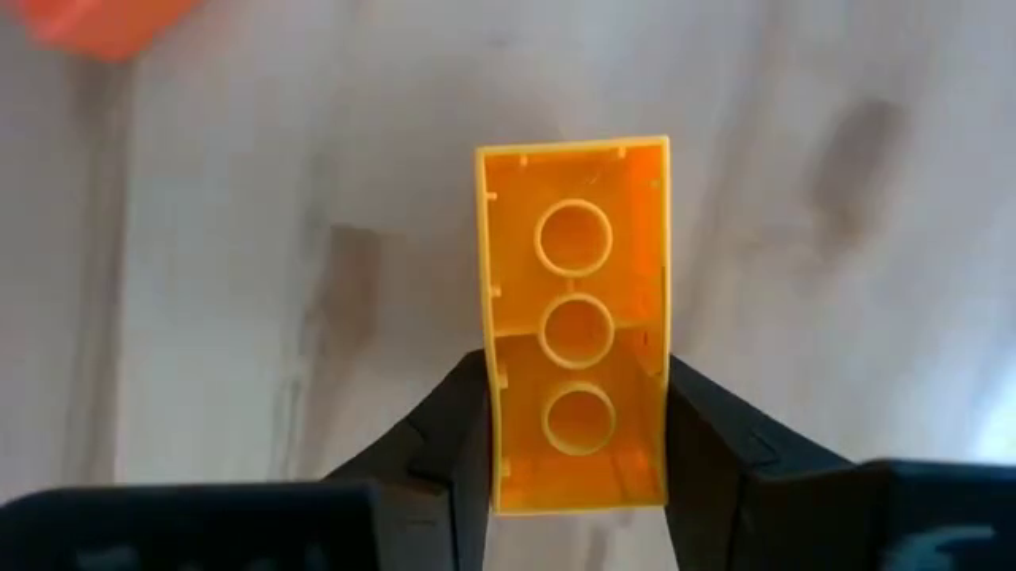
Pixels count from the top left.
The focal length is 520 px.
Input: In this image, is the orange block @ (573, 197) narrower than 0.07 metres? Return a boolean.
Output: True
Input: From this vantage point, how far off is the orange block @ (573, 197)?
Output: Depth: 8.8 centimetres.
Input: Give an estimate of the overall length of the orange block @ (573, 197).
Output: Roughly 6.2 centimetres.
